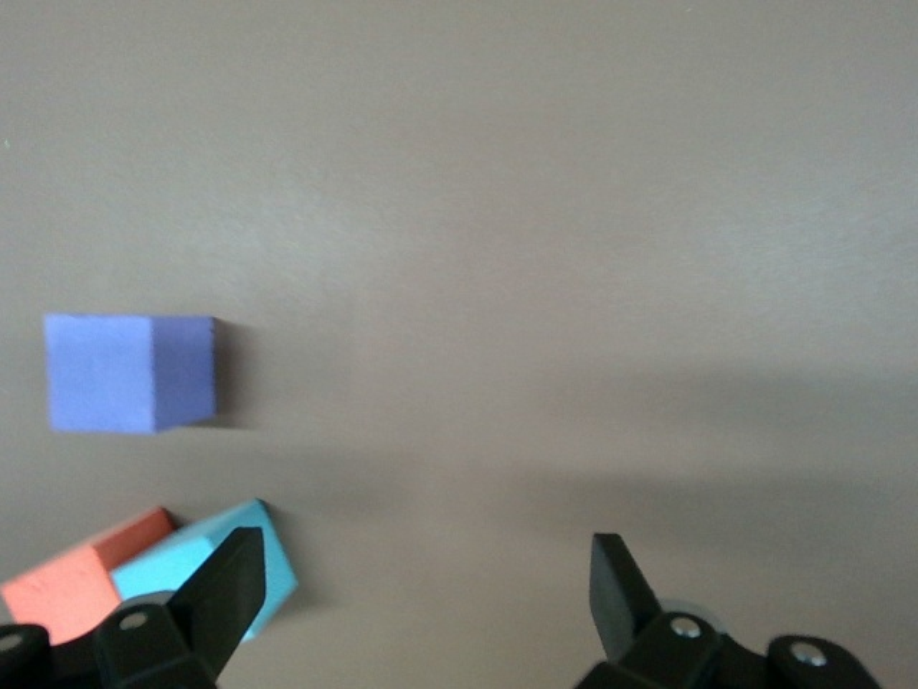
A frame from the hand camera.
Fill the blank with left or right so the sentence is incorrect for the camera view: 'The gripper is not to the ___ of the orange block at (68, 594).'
right
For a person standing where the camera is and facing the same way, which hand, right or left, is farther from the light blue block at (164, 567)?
right
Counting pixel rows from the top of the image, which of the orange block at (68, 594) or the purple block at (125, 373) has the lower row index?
the purple block
